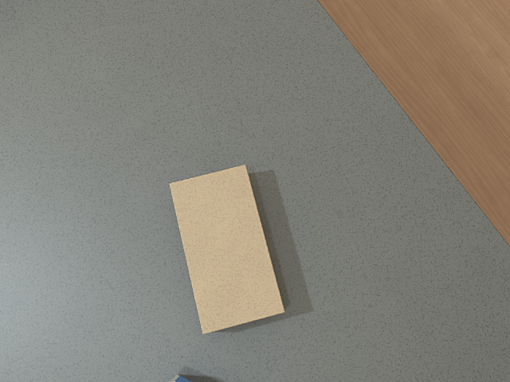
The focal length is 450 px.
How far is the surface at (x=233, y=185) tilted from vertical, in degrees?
around 90°
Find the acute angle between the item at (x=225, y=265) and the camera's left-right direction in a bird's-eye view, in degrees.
around 75°
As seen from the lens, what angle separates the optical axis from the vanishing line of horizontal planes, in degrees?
around 76°
